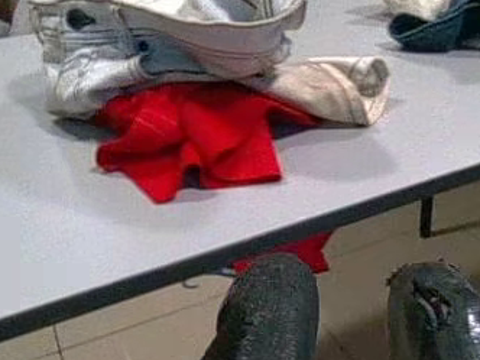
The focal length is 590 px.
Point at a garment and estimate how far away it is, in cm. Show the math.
Location: (174, 127)
Opposite edges: (98, 156), (308, 115)
Span in pixels = √((308 − 98)² + (156 − 115)²) = 214 px
Physical span ≈ 17.1 cm
Distance from the camera = focal length × physical span ÷ span in pixels = 590 × 17.1 ÷ 214 = 47.1 cm
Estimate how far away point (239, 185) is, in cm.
43.1
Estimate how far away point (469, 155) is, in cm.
46.0
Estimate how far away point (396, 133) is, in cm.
50.1
